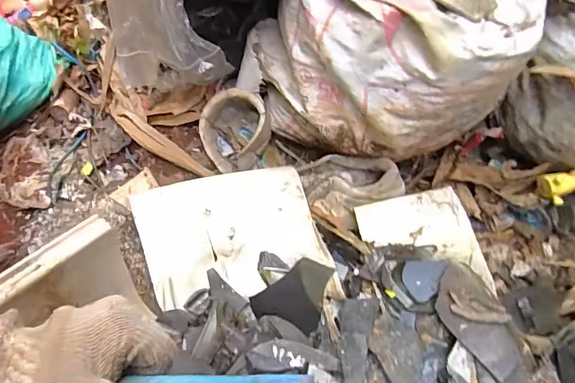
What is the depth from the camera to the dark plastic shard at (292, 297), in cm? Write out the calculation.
Edges: (249, 299), (319, 324)
True span parallel to the image plane ≈ 9.7 cm
Span in pixels = sqrt((319 - 249)^2 + (324 - 299)^2) = 74 px
Focal length ≈ 430 px
Distance = focal length * true span / span in pixels = 430 * 9.7 / 74 = 56.4 cm
